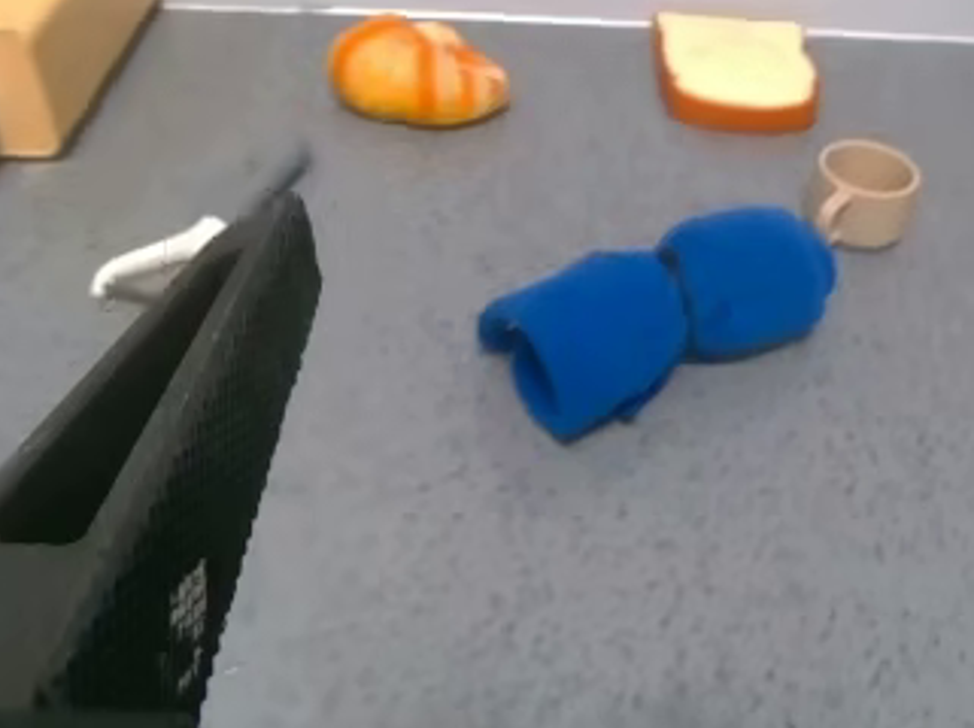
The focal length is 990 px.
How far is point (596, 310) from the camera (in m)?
0.396
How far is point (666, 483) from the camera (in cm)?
39.3
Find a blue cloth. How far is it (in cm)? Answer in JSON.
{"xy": [590, 326], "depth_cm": 39.3}
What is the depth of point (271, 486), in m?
0.378
